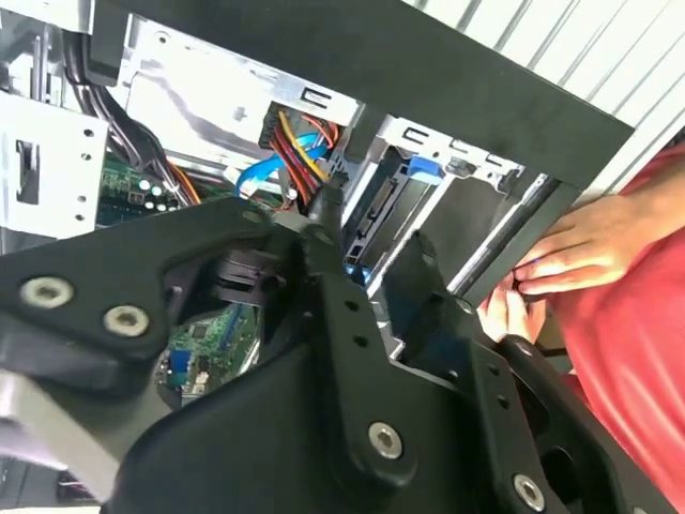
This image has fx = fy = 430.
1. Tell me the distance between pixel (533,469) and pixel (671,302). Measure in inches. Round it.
Roughly 26 in.
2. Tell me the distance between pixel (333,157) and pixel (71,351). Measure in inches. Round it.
Roughly 9 in.
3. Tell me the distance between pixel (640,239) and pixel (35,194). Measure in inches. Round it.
Roughly 22 in.
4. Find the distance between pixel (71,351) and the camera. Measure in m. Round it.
Roughly 0.06 m from the viewpoint.
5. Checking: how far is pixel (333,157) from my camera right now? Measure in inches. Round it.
I'd estimate 10 in.
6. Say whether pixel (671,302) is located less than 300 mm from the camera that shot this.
No.
